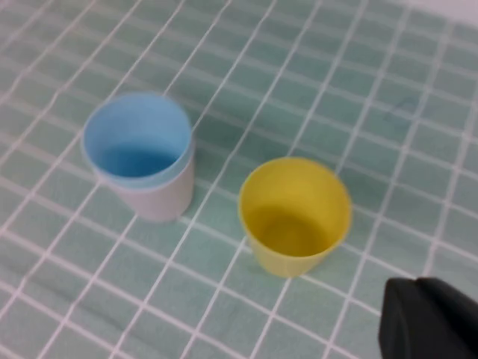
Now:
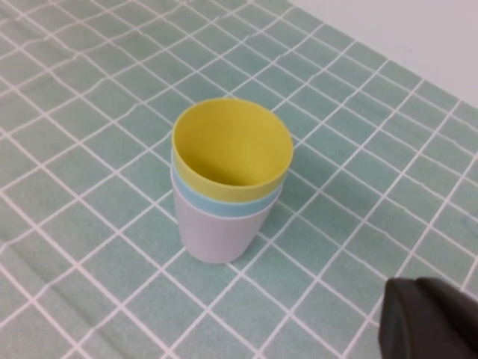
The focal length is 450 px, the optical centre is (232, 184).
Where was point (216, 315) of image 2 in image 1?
[177, 264]
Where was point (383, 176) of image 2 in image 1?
[308, 94]
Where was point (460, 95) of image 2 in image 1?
out of view
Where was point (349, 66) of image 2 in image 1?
out of view
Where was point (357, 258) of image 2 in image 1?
hidden
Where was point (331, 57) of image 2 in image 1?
out of view
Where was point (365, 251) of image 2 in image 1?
hidden
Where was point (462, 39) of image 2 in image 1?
out of view
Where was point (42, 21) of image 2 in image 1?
out of view
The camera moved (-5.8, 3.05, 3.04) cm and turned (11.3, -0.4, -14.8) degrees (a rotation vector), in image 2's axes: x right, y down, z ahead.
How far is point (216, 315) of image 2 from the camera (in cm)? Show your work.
Match in image 1: (177, 264)
Lens distortion: small
With the camera's turn undone = (177, 264) rotated by (-11.3, 0.4, 14.8) degrees = (146, 341)
Parallax in x = 146 - 216 = -70 px
Pixels from centre = 146 - 232 = -86 px
Depth = (focal length * move right - pixels from centre * move ahead) / parallax = (450 * (-5.8) - (-86) * 3.04) / (-70) = (-2610 - (-261.44)) / (-70) = -2348.56 / (-70) = 33.6 cm
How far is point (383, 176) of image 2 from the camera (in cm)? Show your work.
Match in image 1: (308, 94)
Lens distortion: small
With the camera's turn undone = (308, 94) rotated by (-11.3, 0.4, 14.8) degrees = (319, 205)
Parallax in x = 319 - 383 = -64 px
Pixels from centre = 319 - 232 = 87 px
Depth = (focal length * move right - pixels from centre * move ahead) / parallax = (450 * (-5.8) - 87 * 3.04) / (-64) = (-2610 - 264.48) / (-64) = -2874.48 / (-64) = 44.9 cm
